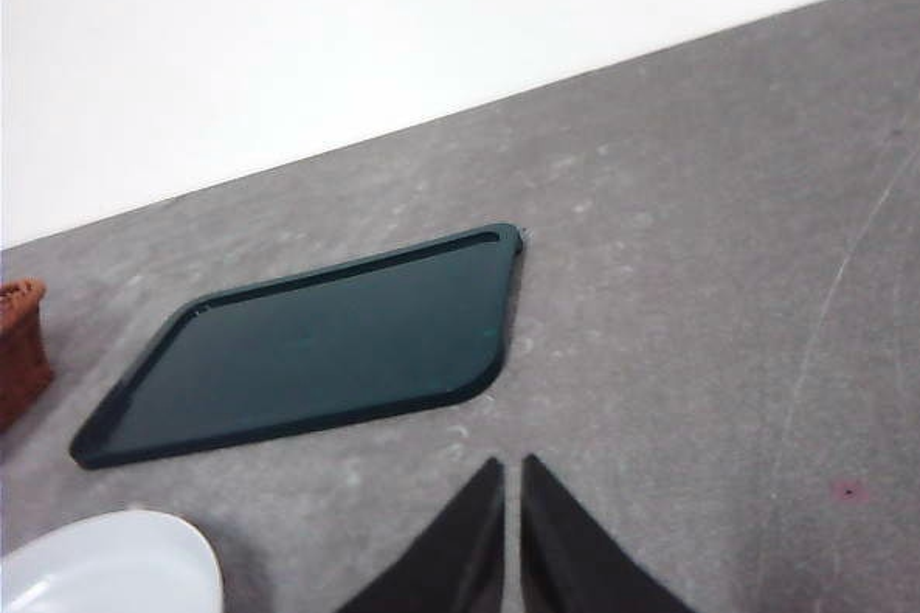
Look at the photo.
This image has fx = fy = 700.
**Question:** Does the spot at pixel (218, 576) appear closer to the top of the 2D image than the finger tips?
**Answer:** no

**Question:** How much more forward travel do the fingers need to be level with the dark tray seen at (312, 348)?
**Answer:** 27.8 centimetres

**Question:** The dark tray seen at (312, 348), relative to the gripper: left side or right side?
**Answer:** left

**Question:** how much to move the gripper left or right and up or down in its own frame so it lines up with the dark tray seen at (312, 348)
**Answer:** 11.8 centimetres left, then 10.0 centimetres down

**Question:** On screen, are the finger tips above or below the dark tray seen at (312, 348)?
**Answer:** below

